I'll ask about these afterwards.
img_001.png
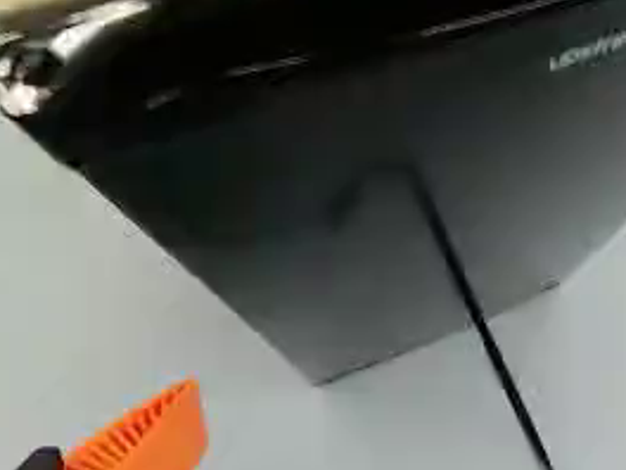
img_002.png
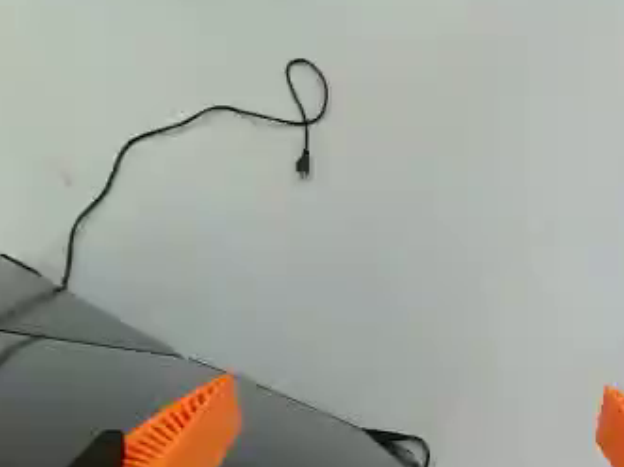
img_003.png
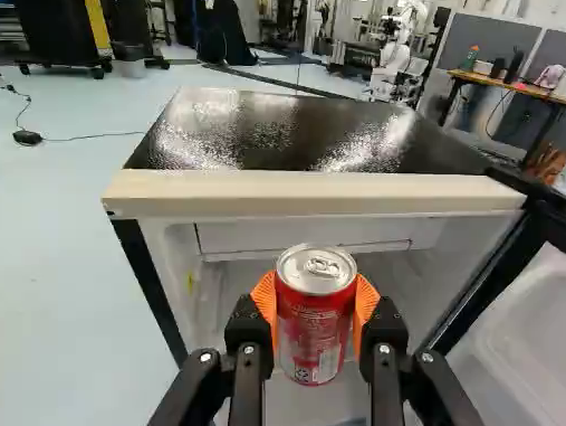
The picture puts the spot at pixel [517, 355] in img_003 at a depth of 0.273 meters.
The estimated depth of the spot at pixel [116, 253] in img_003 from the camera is 1.266 meters.
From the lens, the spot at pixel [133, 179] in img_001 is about 0.251 meters away.
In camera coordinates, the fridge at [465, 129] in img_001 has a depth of 0.299 meters.
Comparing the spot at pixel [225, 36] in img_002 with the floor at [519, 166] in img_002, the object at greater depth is the spot at pixel [225, 36] in img_002.
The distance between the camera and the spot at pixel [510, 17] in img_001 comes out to 0.228 meters.
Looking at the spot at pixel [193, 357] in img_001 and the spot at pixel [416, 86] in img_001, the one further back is the spot at pixel [193, 357] in img_001.
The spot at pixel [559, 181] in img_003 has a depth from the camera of 2.362 meters.
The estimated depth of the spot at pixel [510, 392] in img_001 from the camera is 0.895 meters.
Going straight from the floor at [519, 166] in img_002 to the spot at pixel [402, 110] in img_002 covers 0.298 meters.
